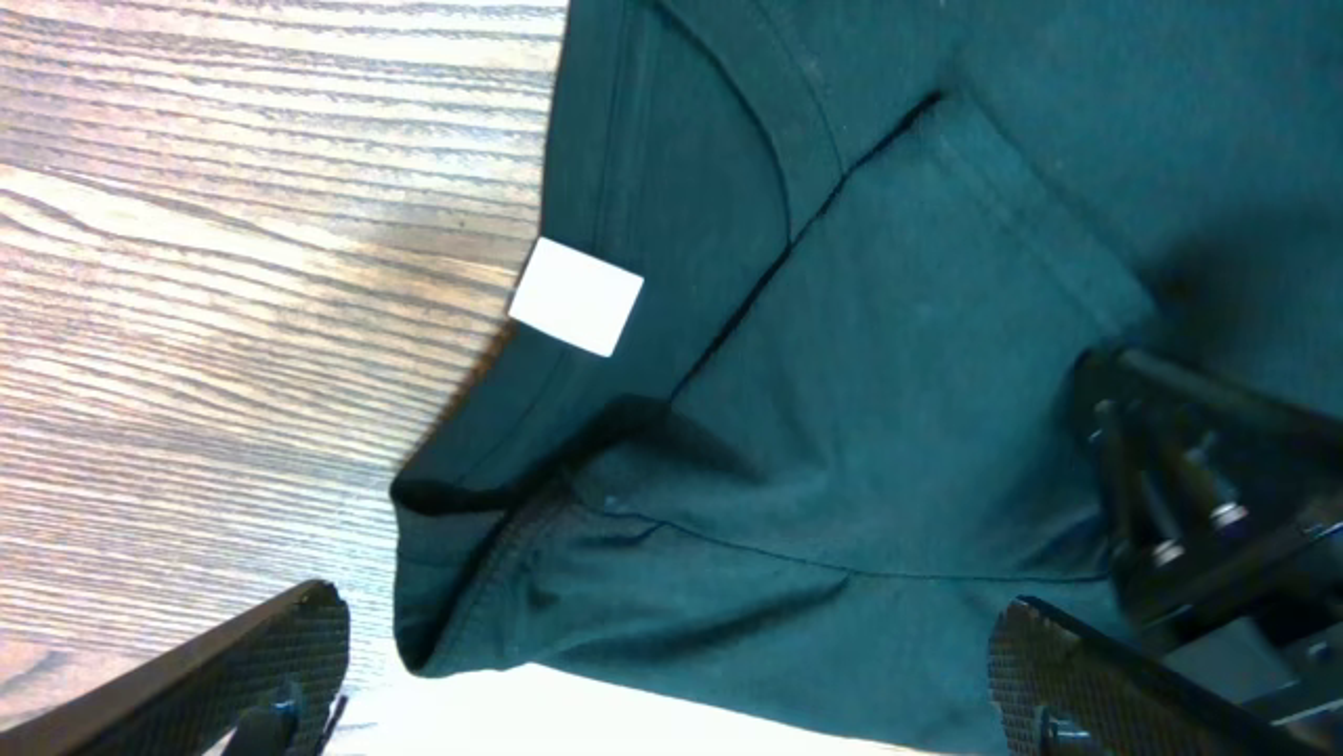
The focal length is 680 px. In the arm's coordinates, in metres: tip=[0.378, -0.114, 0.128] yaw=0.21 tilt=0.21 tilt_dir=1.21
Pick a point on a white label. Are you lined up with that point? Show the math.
White label: at (576, 295)
Spot straight below the gripper: (625, 367)
Error right in the image ≈ -0.015 m
Error up in the image ≈ 0.025 m
Image right, in the arm's axes = (cos(yaw), sin(yaw)) = (cos(0.21), sin(0.21)) = (0.978, 0.208)
Image up, in the arm's axes = (-sin(yaw), cos(yaw)) = (-0.208, 0.978)
Move = error right * image right + error up * image up = -0.015 * (0.978, 0.208) + 0.025 * (-0.208, 0.978) = (-0.020, 0.021) m
Target = tip + move = (0.378, -0.114) + (-0.020, 0.021) = (0.358, -0.093) m
Length of the move = sqrt((-0.020)^2 + 0.021^2) = 0.029 m
Lined up (within 0.02 m)? 0.029 >= 0.02, so no
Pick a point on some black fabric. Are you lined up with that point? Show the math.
Black fabric: at (920, 192)
Spot straight below the gripper: (625, 367)
Error right in the image ≈ 0.095 m
Error up in the image ≈ 0.057 m
Image right, in the arm's axes = (cos(yaw), sin(yaw)) = (cos(0.21), sin(0.21)) = (0.978, 0.208)
Image up, in the arm's axes = (-sin(yaw), cos(yaw)) = (-0.208, 0.978)
Move = error right * image right + error up * image up = 0.095 * (0.978, 0.208) + 0.057 * (-0.208, 0.978) = (0.081, 0.076) m
Target = tip + move = (0.378, -0.114) + (0.081, 0.076) = (0.459, -0.038) m
Length of the move = sqrt(0.081^2 + 0.076^2) = 0.111 m
Lined up (within 0.02 m)? 0.111 >= 0.02, so no
